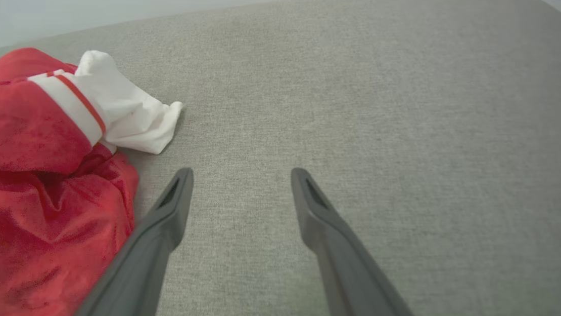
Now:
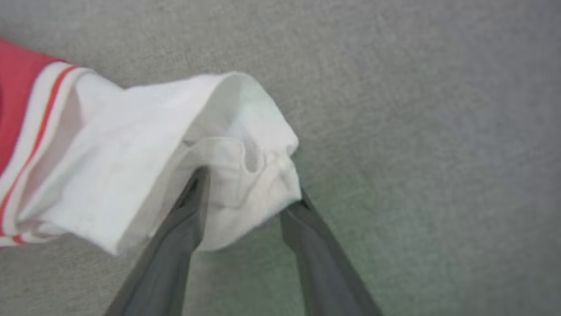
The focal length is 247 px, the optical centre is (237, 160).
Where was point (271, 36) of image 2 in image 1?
[467, 188]
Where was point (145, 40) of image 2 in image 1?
[364, 159]
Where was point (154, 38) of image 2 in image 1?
[371, 159]
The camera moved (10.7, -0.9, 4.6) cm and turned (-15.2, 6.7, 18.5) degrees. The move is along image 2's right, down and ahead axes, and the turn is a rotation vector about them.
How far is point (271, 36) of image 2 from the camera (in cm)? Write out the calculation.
In image 1: (467, 188)
Lens distortion: too large to triangulate
Depth ~ 12.0 cm
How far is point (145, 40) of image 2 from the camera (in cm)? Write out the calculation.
In image 1: (364, 159)
Lens distortion: small
Corrected for the turn = (364, 159) rotated by (15.2, -6.7, -18.5) degrees = (318, 58)
Parallax in x = 318 - 145 = 173 px
Pixels from centre = 318 - 237 = 81 px
Depth = (focal length * move right - pixels from centre * move ahead) / parallax = (247 * 10.7 - 81 * 4.6) / 173 = (2642.9 - 372.6) / 173 = 2270.3 / 173 = 13.1 cm
